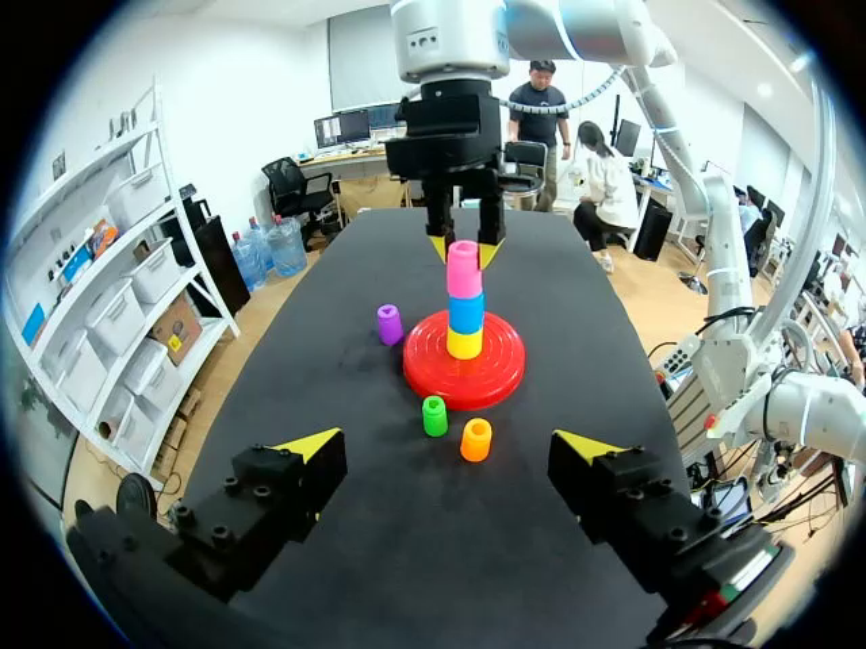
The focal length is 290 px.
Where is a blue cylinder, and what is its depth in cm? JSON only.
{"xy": [464, 311], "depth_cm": 32.4}
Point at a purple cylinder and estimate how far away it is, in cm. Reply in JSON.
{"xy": [389, 314], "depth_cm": 40.4}
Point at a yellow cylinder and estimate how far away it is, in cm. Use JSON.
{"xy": [464, 345], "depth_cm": 35.9}
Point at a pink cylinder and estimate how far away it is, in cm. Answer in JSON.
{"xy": [462, 269], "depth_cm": 29.0}
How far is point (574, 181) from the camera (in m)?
2.589
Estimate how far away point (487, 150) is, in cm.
19.8
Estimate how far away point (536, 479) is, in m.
0.275
